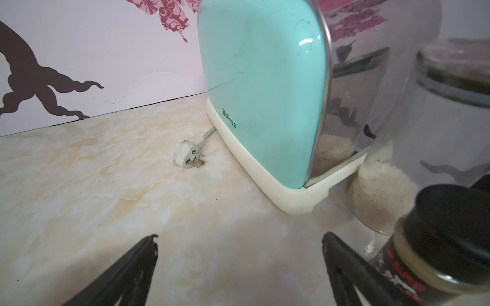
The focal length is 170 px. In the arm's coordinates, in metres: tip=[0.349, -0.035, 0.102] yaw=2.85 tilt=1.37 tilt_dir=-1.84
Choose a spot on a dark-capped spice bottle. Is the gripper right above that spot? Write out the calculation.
Dark-capped spice bottle: at (437, 238)
Going straight down, the gripper lands at: (249, 295)
Gap right in the image ≈ 0.099 m
Gap up in the image ≈ -0.002 m
Image right, in the arm's axes = (cos(yaw), sin(yaw)) = (cos(2.85), sin(2.85)) = (-0.958, 0.287)
Image up, in the arm's axes = (-sin(yaw), cos(yaw)) = (-0.287, -0.958)
Move = gap right × image right + gap up × image up = 0.099 × (-0.958, 0.287) + (-0.002) × (-0.287, -0.958) = (-0.094, 0.030) m
New position = tip + move = (0.349, -0.035) + (-0.094, 0.030) = (0.255, -0.005) m
Distance to move = √((-0.094)² + 0.030²) = 0.099 m
Lined up (within 0.02 m)? 0.099 ≥ 0.02, so no
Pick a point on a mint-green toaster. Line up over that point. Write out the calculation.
Mint-green toaster: at (262, 93)
Going straight down, the gripper lands at: (249, 295)
Gap right in the image ≈ 0.024 m
Gap up in the image ≈ 0.109 m
Image right, in the arm's axes = (cos(yaw), sin(yaw)) = (cos(2.85), sin(2.85)) = (-0.958, 0.287)
Image up, in the arm's axes = (-sin(yaw), cos(yaw)) = (-0.287, -0.958)
Move = gap right × image right + gap up × image up = 0.024 × (-0.958, 0.287) + 0.109 × (-0.287, -0.958) = (-0.054, -0.098) m
New position = tip + move = (0.349, -0.035) + (-0.054, -0.098) = (0.295, -0.133) m
Distance to move = √((-0.054)² + (-0.098)²) = 0.112 m
Lined up to begin with (within 0.02 m)? 0.112 ≥ 0.02, so no
